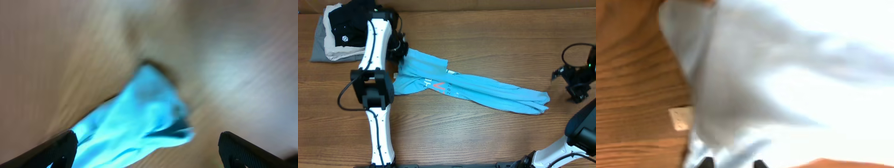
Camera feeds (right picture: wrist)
- How far left or right should I steer the arm to line up with the small white tag at (680, 118), in centimetres? Tell me briefly.
- I'd say 5.0 cm to the left.
- What's the forward offset of the small white tag at (680, 118) from the fingertips along the tool axis, in centimetres? Tell me briefly.
- The small white tag at (680, 118) is 8.1 cm ahead.
